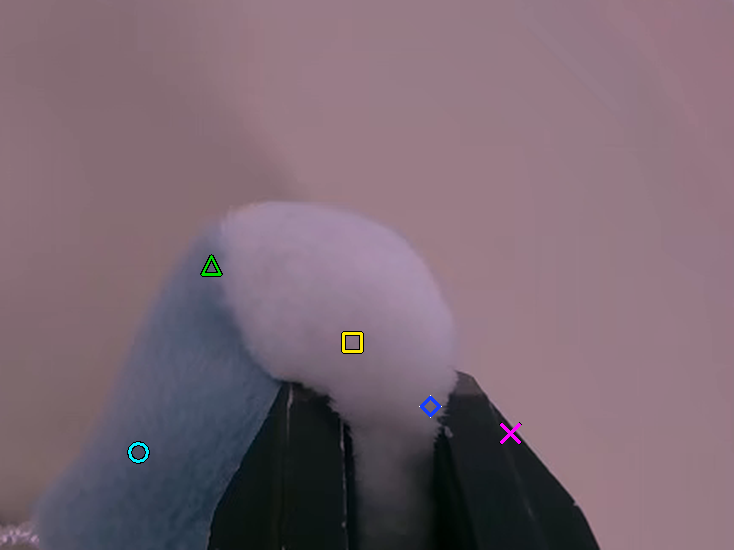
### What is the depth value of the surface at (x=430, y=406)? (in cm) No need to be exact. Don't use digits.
Eight centimetres.

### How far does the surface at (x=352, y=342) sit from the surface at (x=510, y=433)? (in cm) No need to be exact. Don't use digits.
Two centimetres.

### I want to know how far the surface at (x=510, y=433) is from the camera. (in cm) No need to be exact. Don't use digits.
Eight centimetres.

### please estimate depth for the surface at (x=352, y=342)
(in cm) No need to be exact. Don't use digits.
Eight centimetres.

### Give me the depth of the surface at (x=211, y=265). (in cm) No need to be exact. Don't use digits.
Ten centimetres.

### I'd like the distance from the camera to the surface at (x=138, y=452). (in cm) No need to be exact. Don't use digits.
Nine centimetres.

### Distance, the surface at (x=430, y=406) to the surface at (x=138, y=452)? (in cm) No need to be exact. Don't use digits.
Four centimetres.

